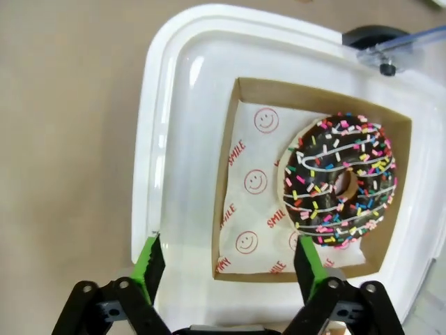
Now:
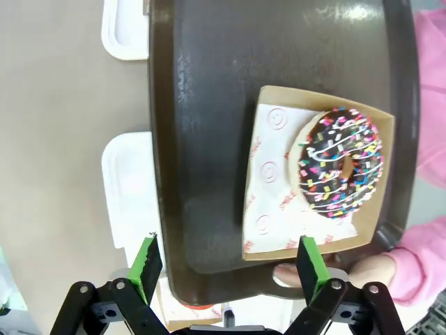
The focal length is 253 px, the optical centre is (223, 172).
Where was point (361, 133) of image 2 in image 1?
moved
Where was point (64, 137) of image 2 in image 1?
[86, 16]
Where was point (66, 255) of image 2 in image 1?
[37, 251]
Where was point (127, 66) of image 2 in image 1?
out of view
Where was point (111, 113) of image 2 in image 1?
out of view
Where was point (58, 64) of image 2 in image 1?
out of view
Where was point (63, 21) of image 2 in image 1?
out of view
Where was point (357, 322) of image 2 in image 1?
on the gripper
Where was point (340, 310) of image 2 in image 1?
on the gripper
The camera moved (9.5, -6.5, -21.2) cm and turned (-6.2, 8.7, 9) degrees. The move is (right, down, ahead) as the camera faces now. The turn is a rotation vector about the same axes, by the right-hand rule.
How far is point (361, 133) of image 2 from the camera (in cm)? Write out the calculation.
Same point in image 1: it moved, so can't triangulate
Depth ≈ 17.9 cm
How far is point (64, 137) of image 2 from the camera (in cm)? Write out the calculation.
Same point in image 1: (86, 16)
Lens distortion: too large to triangulate
Depth ≈ 33.1 cm
